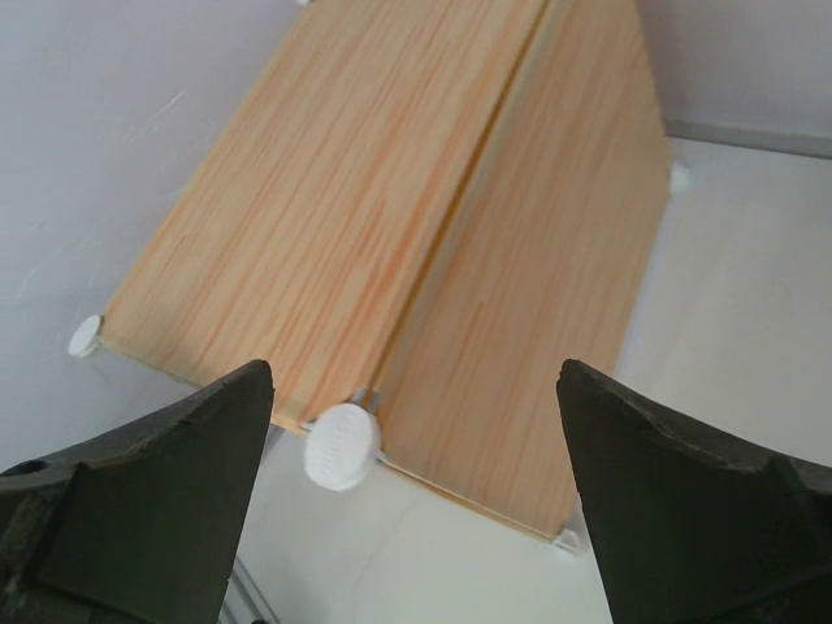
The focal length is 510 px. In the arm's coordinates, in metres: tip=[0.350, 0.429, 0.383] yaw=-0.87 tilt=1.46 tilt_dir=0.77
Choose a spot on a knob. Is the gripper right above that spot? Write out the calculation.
Knob: pixel (342, 446)
Where the gripper would land: (484, 420)
Gap right in the image ≈ -0.062 m
Gap up in the image ≈ -0.002 m
Image right, in the arm's axes = (cos(yaw), sin(yaw)) = (cos(-0.87), sin(-0.87)) = (0.645, -0.764)
Image up, in the arm's axes = (-sin(yaw), cos(yaw)) = (0.764, 0.645)
Move = gap right × image right + gap up × image up = -0.062 × (0.645, -0.764) + (-0.002) × (0.764, 0.645) = (-0.042, 0.046) m
Target = tip + move = (0.350, 0.429) + (-0.042, 0.046) = (0.308, 0.475) m
Distance to move = √((-0.042)² + 0.046²) = 0.062 m
Lined up (within 0.02 m)? 0.062 ≥ 0.02, so no
